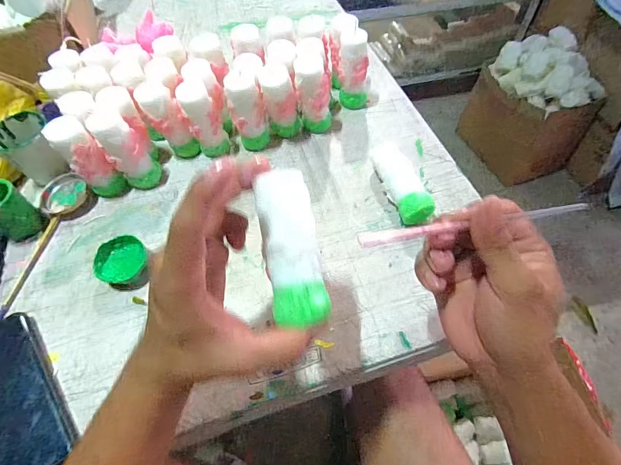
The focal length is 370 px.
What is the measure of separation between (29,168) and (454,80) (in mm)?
1699

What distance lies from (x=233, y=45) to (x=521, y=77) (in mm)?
1080

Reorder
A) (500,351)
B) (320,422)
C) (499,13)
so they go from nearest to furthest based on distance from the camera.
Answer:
1. (500,351)
2. (320,422)
3. (499,13)

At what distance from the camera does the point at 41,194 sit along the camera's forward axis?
0.485 m

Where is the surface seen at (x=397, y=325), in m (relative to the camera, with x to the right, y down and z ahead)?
(0.092, 0.096, 0.385)

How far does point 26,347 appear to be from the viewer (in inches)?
15.26

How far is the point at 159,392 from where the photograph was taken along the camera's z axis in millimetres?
256

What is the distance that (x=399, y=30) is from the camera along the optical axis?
164.5cm

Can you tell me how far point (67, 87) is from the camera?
18.44 inches

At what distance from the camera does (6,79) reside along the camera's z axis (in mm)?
523

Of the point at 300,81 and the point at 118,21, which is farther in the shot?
the point at 118,21

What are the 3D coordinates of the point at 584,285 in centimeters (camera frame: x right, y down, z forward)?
(91.6, 17.6, 120.7)

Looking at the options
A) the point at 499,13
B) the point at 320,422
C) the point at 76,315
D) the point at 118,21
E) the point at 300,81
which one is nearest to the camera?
the point at 76,315

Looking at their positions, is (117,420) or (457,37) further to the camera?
(457,37)

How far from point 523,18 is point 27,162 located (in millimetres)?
1895

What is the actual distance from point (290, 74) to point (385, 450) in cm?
51.5

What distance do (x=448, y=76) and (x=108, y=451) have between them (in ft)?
5.982

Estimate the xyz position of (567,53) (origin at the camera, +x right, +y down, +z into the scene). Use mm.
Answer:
(857, -599, 1174)

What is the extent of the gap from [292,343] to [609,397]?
1.247m

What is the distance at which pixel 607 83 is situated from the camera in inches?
47.92

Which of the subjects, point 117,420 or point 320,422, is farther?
point 320,422

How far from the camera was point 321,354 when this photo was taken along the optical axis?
373 mm

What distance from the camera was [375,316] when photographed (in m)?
0.390
